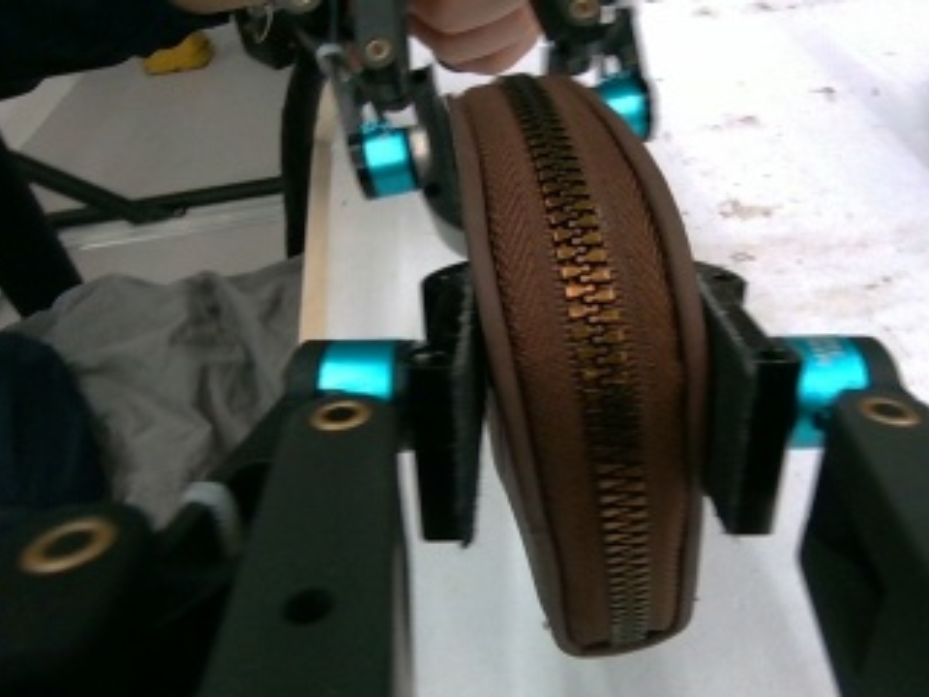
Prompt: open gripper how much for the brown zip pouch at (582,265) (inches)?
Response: approximately 1.2 in

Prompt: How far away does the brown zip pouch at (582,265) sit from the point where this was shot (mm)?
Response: approximately 85 mm

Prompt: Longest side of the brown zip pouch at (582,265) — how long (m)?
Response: approximately 0.095 m

